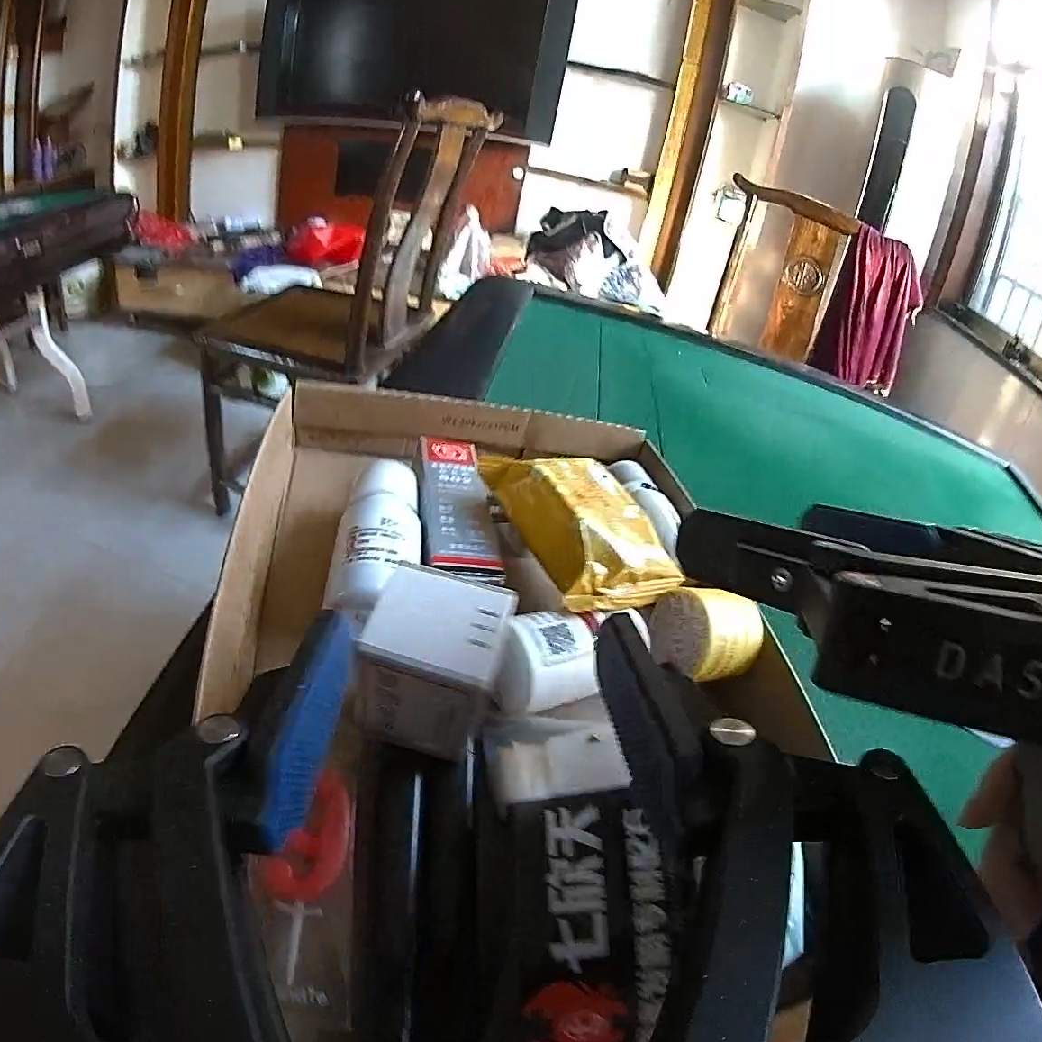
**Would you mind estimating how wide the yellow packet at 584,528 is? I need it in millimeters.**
around 69 mm

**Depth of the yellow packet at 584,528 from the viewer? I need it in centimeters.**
around 20.0 cm

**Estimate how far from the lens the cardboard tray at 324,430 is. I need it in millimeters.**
around 280 mm

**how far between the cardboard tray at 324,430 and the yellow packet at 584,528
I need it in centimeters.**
around 14.9 cm

